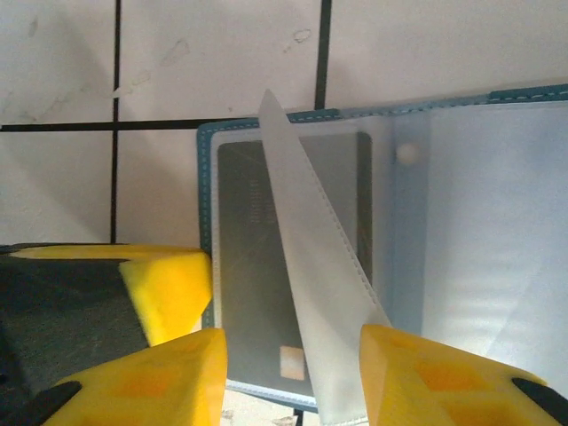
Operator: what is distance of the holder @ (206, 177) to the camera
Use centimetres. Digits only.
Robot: 13.9
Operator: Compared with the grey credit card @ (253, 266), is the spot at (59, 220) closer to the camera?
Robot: No
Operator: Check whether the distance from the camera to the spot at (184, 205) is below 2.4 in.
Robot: No
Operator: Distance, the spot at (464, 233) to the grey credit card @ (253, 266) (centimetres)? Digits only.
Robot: 6.6
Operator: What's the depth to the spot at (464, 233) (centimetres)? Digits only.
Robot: 9.7
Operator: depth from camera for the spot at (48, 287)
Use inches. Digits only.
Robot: 3.7
